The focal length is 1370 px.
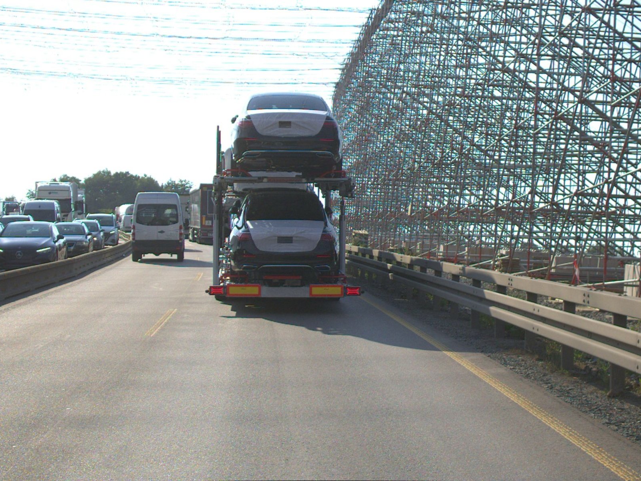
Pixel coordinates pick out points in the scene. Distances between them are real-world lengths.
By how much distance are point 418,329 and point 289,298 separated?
3.22 m

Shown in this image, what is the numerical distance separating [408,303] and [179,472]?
1837cm

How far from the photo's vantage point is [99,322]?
20505 millimetres

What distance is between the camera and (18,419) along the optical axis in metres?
10.5

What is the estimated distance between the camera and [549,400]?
11.9 metres

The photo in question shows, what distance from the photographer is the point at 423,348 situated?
663 inches

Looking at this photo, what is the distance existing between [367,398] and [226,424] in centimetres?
197

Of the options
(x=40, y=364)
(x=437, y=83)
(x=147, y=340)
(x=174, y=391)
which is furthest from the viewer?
(x=437, y=83)

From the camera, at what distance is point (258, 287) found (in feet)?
73.5

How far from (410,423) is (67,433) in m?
2.60

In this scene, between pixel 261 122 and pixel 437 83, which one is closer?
pixel 261 122

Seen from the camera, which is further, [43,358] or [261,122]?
[261,122]

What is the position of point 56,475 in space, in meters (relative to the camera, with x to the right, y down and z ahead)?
(-1.58, 1.40, 8.19)

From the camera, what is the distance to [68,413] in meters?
10.9

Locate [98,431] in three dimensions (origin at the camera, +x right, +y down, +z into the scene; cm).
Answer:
(-162, 138, 1002)

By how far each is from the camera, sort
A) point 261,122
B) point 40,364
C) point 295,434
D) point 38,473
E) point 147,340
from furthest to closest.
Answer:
point 261,122 > point 147,340 > point 40,364 > point 295,434 > point 38,473

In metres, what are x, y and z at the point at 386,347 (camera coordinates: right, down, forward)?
(0.81, 1.31, 16.85)

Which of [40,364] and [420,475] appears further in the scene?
[40,364]

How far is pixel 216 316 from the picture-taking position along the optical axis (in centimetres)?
2198

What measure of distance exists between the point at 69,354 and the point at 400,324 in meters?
6.69

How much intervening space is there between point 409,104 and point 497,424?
69122mm

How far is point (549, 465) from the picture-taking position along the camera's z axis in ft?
28.6

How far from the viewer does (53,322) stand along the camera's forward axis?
806 inches
